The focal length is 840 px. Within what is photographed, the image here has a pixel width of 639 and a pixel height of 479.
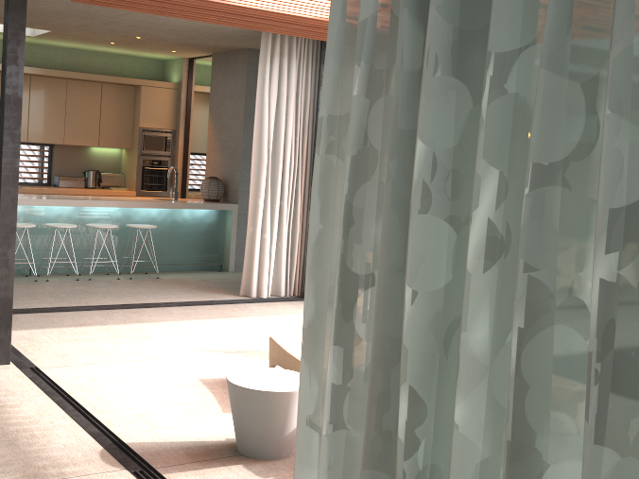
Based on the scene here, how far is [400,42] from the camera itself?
1937mm

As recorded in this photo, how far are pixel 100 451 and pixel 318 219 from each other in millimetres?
2657

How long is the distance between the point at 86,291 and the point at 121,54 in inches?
194

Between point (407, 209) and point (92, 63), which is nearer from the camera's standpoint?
point (407, 209)

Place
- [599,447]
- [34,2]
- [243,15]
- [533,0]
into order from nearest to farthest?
[599,447], [533,0], [243,15], [34,2]

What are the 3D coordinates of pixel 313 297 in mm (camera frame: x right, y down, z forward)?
(-17, 152, 2229)

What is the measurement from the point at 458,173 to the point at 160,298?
23.8 ft

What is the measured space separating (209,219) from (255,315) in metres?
2.92

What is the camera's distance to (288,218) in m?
9.35

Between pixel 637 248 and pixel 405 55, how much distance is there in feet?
2.34

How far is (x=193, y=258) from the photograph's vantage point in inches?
429

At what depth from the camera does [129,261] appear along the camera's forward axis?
10376 mm

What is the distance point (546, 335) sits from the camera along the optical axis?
1645mm

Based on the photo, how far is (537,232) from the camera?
1.62m

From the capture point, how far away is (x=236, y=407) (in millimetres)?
4438

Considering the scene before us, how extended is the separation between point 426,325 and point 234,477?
8.54 ft

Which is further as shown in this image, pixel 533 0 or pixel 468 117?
pixel 468 117

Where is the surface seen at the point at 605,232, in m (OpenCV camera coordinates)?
(0.50, -0.01, 1.49)

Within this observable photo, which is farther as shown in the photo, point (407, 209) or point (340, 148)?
point (340, 148)

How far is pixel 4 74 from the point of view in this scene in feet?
18.2

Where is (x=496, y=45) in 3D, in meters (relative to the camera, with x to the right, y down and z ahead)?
(0.36, -0.40, 1.73)

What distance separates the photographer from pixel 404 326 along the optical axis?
74.8 inches

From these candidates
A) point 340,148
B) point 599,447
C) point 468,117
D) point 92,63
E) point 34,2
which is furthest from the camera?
point 92,63
